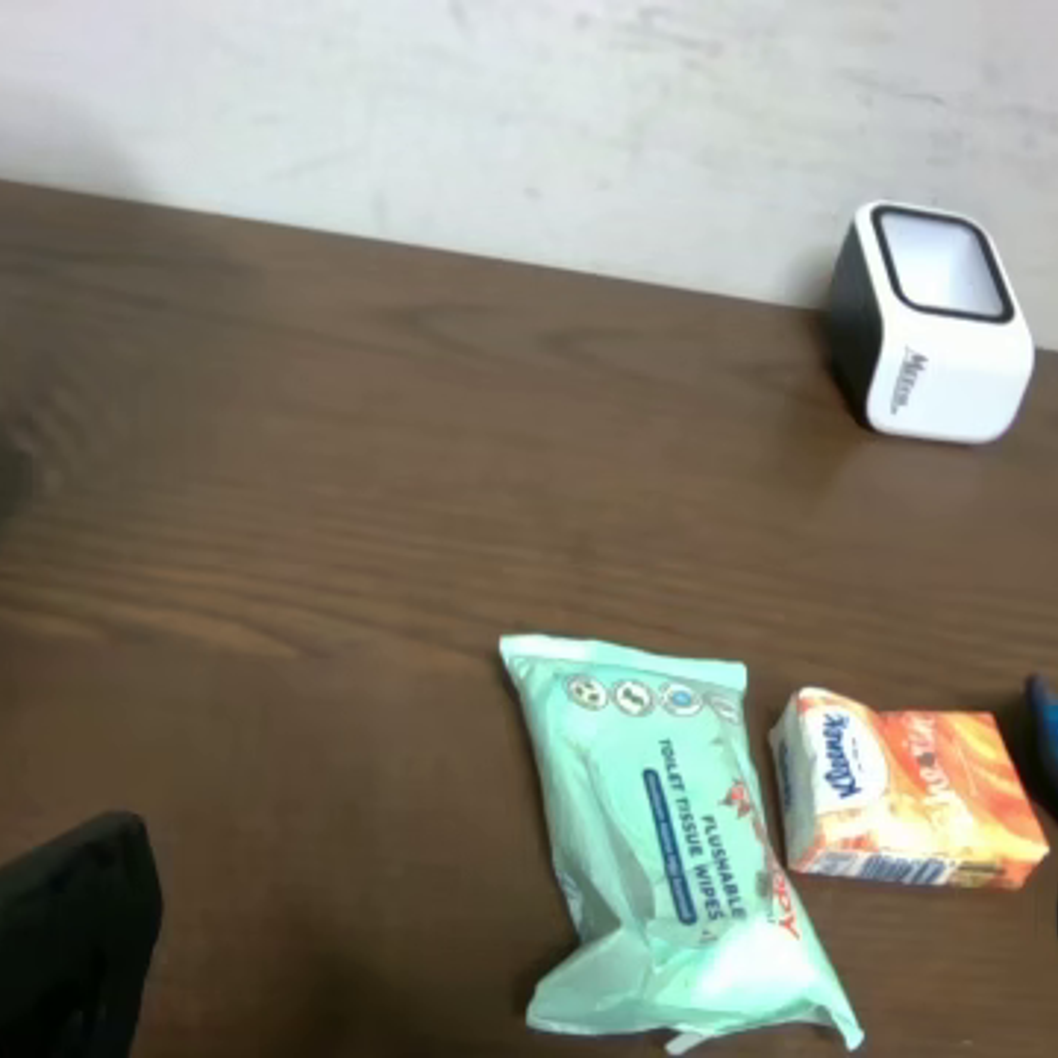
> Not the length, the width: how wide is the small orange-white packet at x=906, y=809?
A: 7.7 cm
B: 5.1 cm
B
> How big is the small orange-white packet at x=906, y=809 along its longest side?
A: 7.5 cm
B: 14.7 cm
A
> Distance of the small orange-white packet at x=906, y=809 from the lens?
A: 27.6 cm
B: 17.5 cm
A
